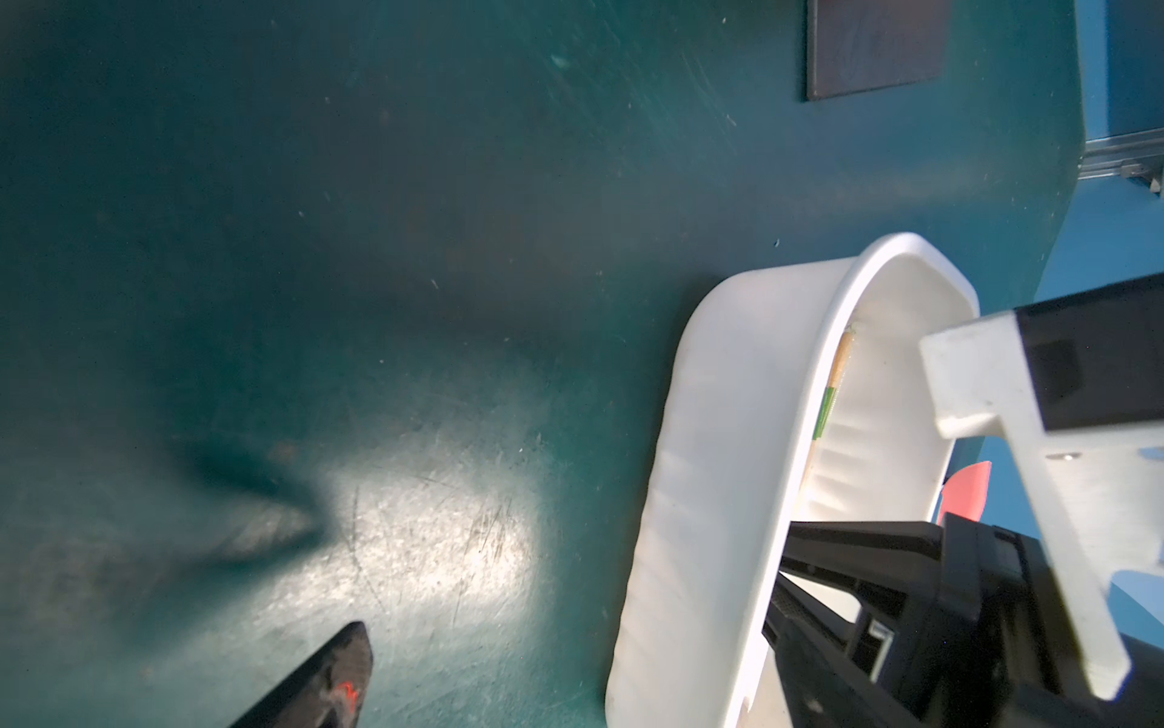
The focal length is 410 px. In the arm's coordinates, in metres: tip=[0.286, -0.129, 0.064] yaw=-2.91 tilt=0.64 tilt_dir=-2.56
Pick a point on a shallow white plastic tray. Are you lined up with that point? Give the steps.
Shallow white plastic tray: pixel (761, 337)
Where the gripper would land if lowered vertically: (490, 510)
Error right in the picture ≈ 0.075 m
Error up in the picture ≈ 0.052 m
Picture right, in the arm's axes = (cos(yaw), sin(yaw)) = (cos(-2.91), sin(-2.91)) = (-0.973, -0.230)
Picture up, in the arm's axes = (-sin(yaw), cos(yaw)) = (0.230, -0.973)
Move = error right * picture right + error up * picture up = 0.075 * (-0.973, -0.230) + 0.052 * (0.230, -0.973) = (-0.061, -0.068) m
Goal = tip + move = (0.286, -0.129) + (-0.061, -0.068) = (0.225, -0.197) m
Distance to move = sqrt((-0.061)^2 + (-0.068)^2) = 0.091 m
Lined up (within 0.02 m)? 0.091 >= 0.02, so no
